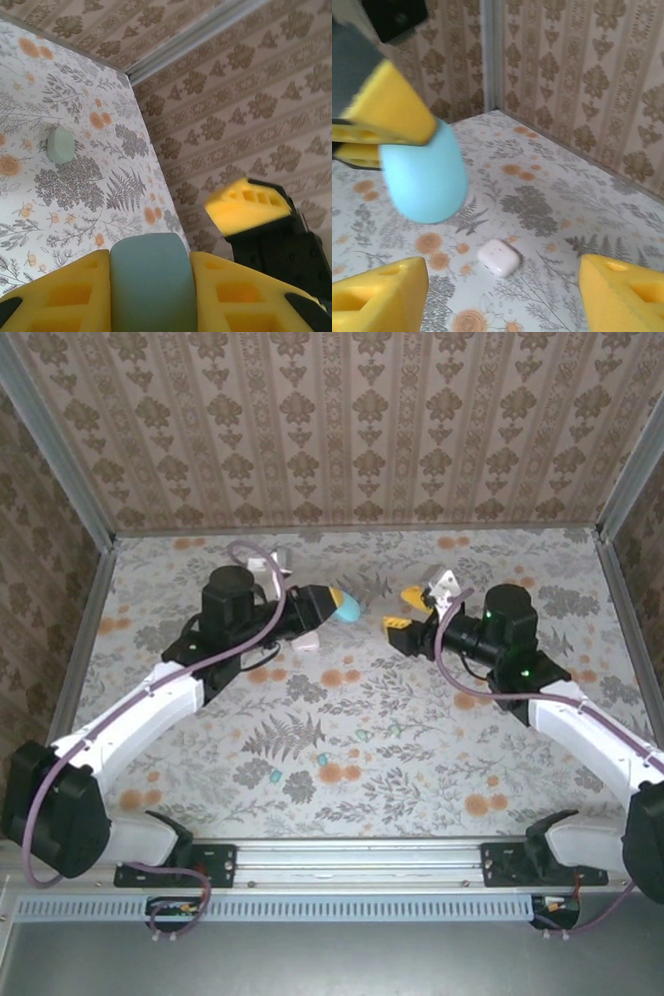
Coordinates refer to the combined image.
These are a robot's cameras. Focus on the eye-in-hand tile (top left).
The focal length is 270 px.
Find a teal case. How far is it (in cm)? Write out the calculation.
Position in the image: (150, 280)
Opposite edges: (111, 282), (193, 282)
Apparent size = 193 - 111 = 82 px
Actual size ≈ 2.3 cm
Depth = focal length × actual size / apparent size = 270 × 2.3 / 82 = 7.6 cm
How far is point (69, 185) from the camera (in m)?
0.443
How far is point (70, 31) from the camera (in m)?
0.592
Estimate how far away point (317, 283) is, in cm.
18.1
